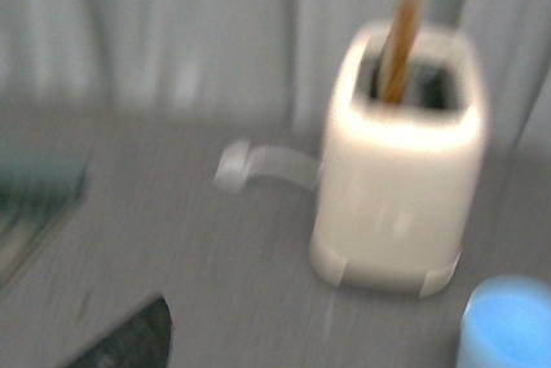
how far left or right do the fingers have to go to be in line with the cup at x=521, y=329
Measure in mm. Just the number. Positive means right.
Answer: +134
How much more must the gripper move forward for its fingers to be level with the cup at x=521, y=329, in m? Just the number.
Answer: 0.211
